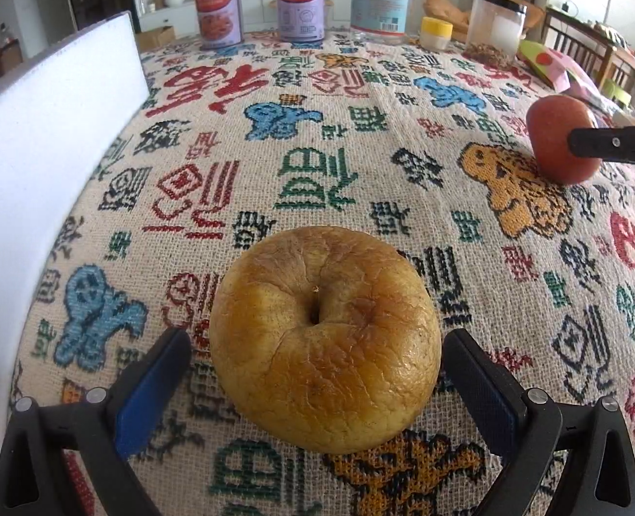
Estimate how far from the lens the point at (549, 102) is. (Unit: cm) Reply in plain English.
14.1 cm.

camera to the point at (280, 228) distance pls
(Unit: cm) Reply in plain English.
Its depth is about 14.3 cm.

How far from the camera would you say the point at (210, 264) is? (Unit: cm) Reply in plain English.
13.1 cm or so.

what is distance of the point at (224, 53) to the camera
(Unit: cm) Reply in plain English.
Maybe 30.3 cm.

